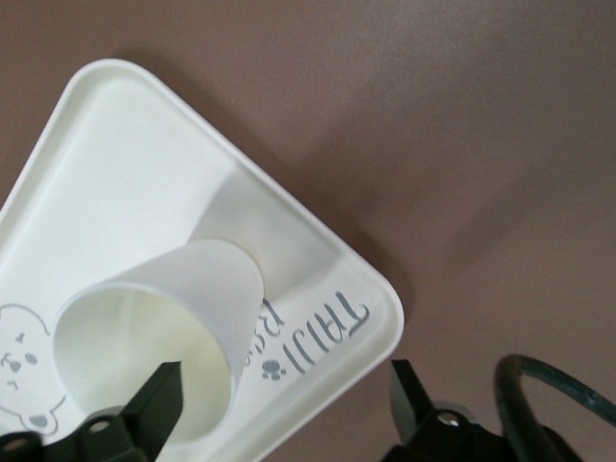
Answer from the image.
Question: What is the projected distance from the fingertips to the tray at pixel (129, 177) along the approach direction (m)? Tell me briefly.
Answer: 0.056 meters from the fingertips.

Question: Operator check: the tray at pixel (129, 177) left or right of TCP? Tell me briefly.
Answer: That's left.

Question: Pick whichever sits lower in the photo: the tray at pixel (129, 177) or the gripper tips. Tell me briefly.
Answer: In the photo, the gripper tips appear lower than the tray at pixel (129, 177).

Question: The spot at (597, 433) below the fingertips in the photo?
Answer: Yes.

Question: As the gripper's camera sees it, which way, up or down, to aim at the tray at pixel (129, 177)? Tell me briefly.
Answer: Should be up.

